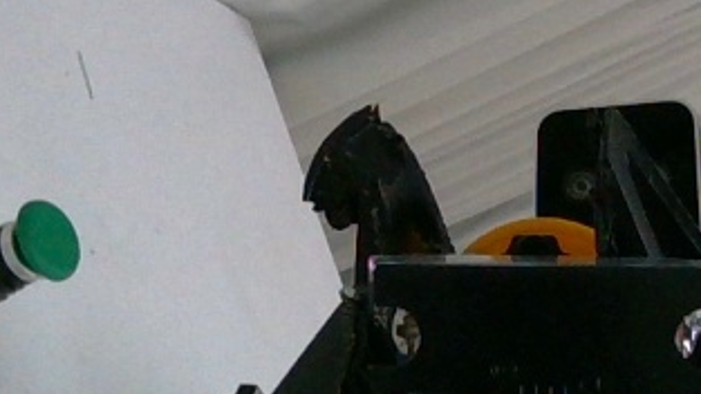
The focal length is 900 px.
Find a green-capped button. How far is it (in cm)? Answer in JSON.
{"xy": [45, 236], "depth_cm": 39.2}
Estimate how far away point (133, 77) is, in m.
0.697
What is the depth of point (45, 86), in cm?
57.5
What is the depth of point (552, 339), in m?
0.084
